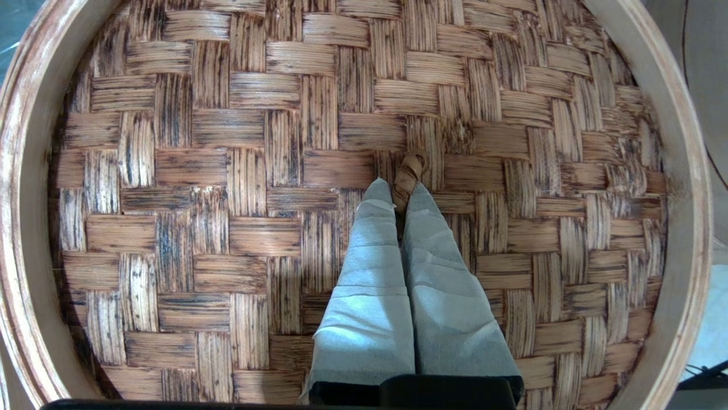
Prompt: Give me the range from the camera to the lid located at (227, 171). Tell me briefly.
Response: 13.5 cm or so.

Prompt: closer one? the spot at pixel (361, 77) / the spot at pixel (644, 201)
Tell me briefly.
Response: The spot at pixel (361, 77) is the nearer one.

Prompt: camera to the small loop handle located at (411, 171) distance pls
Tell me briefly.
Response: It's about 13.7 cm away.

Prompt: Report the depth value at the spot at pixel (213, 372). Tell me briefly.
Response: About 13.3 cm.

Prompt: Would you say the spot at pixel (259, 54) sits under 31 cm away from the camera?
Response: yes

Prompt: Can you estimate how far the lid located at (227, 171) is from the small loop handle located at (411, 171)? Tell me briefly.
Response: Around 6.7 cm.

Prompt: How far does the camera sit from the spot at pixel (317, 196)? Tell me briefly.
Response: 13.8 cm or so.

